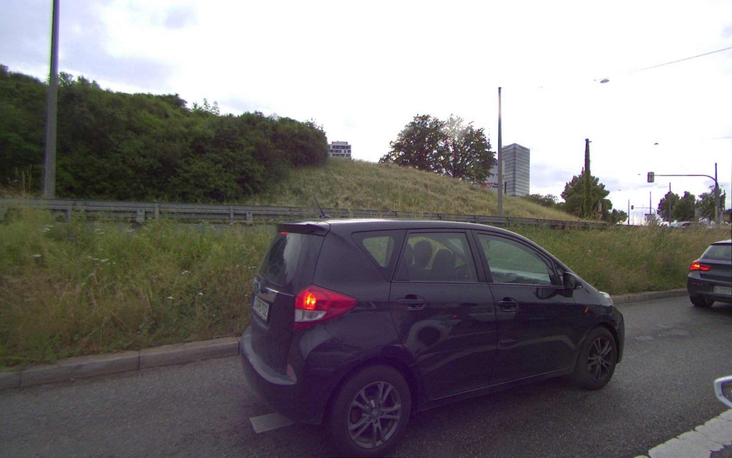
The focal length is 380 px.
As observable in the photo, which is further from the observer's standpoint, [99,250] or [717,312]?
[717,312]

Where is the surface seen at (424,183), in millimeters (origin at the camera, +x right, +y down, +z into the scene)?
(5527, -4621, 37285)

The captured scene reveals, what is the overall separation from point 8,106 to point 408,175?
29.2 meters

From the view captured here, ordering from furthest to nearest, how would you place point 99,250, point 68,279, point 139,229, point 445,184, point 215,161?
point 445,184, point 215,161, point 139,229, point 99,250, point 68,279

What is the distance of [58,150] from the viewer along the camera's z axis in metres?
18.2

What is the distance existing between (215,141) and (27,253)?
2041 centimetres

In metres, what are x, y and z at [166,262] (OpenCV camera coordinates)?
(-3.17, 0.46, 5.88)

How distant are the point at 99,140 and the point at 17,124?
10.5 feet

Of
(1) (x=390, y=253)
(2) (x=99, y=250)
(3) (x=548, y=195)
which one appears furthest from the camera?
(3) (x=548, y=195)

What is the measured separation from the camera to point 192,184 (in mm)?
21276

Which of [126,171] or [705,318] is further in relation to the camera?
[126,171]

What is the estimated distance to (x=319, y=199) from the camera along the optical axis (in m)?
25.6

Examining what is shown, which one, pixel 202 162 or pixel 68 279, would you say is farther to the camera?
pixel 202 162

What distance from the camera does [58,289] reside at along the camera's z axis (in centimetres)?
428

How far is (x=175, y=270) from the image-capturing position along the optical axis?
229 inches

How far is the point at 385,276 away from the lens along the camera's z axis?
3715 millimetres

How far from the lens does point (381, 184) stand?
31.7 m

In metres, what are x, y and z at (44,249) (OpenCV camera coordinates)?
(-4.64, 0.25, 5.37)

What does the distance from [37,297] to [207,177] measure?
18.4 metres

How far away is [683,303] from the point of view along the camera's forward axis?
7703 millimetres

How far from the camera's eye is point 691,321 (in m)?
6.38

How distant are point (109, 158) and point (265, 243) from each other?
20.9 metres

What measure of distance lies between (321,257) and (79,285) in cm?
417
